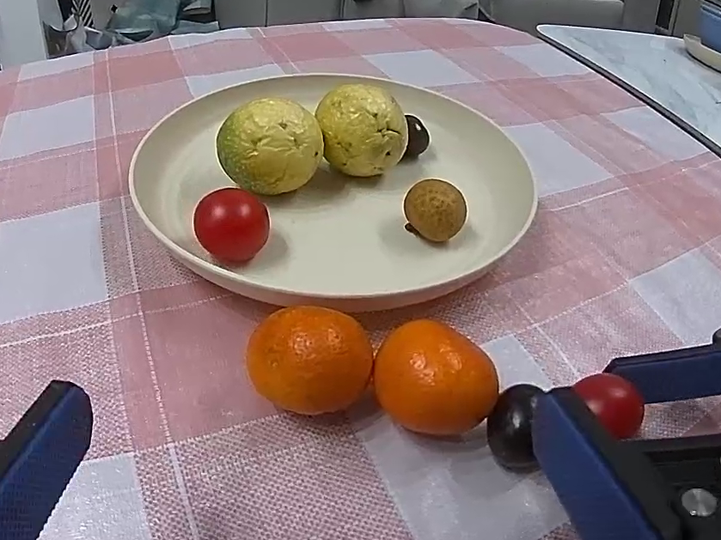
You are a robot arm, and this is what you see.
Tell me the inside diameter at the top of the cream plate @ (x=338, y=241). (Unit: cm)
18.9
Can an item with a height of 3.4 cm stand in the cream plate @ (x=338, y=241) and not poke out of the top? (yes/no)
no
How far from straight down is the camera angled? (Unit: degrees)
47
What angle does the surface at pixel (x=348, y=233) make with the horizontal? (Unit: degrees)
1
